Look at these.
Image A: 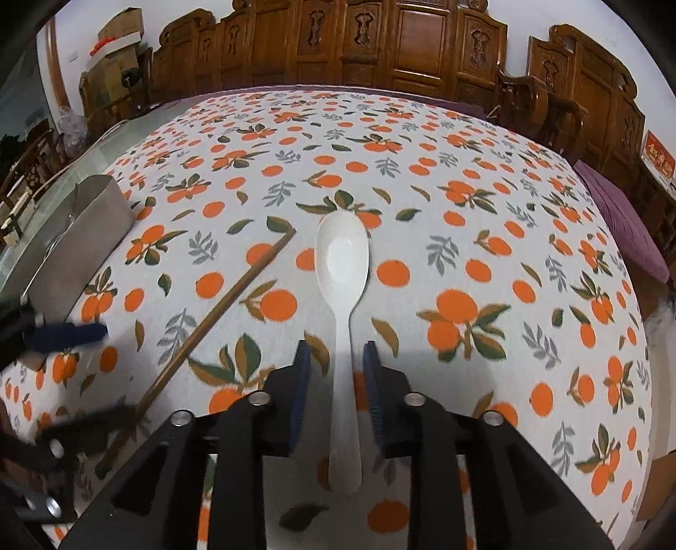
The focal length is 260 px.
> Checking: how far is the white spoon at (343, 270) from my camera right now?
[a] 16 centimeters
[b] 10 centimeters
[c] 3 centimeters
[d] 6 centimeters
a
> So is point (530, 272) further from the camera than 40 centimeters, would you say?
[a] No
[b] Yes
a
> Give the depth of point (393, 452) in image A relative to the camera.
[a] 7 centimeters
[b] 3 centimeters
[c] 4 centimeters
a
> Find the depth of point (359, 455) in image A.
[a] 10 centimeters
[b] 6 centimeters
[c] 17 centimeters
a
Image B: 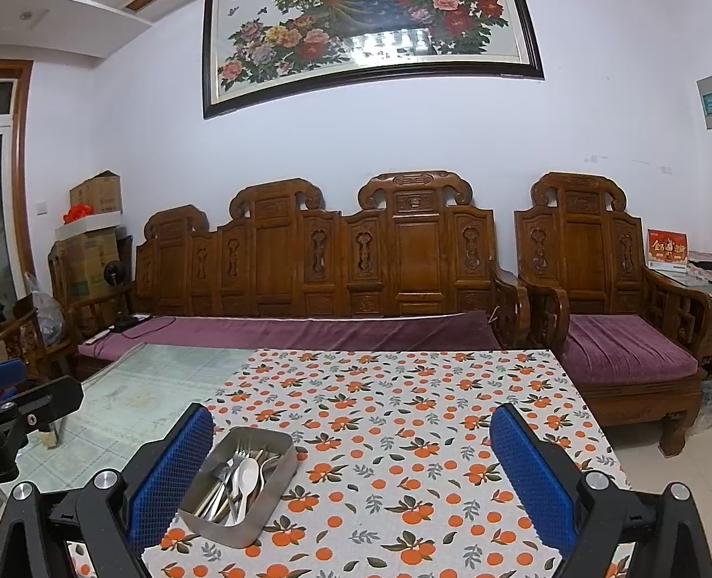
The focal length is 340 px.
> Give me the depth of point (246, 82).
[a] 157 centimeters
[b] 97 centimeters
a
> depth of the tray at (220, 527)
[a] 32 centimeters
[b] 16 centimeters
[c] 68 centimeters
a
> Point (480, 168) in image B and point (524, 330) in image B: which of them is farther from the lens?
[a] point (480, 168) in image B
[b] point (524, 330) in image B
a
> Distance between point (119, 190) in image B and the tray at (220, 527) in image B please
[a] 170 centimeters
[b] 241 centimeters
b
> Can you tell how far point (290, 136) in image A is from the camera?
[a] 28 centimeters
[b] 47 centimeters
a
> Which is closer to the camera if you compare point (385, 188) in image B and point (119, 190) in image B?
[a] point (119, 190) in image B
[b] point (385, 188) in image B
b
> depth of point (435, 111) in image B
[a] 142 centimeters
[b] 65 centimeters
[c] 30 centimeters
a
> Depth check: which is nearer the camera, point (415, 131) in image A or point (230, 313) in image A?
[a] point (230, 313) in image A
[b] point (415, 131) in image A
a
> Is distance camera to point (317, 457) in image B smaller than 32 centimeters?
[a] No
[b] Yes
a
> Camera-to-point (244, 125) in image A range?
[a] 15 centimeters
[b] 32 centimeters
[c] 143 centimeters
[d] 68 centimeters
b
